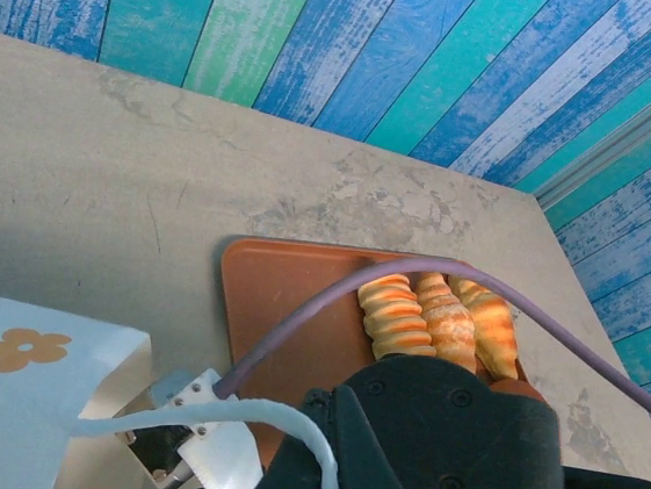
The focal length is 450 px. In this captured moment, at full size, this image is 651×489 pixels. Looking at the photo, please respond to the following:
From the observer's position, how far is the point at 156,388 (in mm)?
182

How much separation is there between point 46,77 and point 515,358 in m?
0.596

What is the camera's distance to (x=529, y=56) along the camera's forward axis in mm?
644

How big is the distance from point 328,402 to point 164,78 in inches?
21.74

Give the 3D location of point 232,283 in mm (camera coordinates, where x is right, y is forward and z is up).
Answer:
(-87, 423, -37)

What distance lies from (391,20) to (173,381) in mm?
511

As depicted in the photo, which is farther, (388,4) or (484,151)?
(484,151)

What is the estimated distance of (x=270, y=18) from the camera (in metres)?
0.518

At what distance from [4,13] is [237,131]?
252mm

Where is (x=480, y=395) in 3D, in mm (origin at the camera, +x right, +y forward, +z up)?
(48, 140, -47)

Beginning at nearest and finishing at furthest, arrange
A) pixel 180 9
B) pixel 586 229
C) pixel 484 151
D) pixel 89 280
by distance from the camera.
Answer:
pixel 89 280, pixel 180 9, pixel 484 151, pixel 586 229

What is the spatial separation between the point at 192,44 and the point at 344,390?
529 mm

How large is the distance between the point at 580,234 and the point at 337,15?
25.46 inches

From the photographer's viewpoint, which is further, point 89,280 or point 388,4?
point 388,4

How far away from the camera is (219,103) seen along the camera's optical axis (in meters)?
0.559

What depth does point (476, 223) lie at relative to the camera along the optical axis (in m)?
0.726

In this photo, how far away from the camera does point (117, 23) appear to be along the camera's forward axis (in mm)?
483

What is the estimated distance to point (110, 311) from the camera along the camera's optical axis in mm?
354

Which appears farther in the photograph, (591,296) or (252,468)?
(591,296)

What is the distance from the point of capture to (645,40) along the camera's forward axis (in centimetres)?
66.0

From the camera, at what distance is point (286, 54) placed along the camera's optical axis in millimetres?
559

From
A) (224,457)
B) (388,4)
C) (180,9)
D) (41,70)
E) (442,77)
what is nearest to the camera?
(224,457)

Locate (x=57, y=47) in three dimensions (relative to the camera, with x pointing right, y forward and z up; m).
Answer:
(-0.290, 0.489, 0.213)
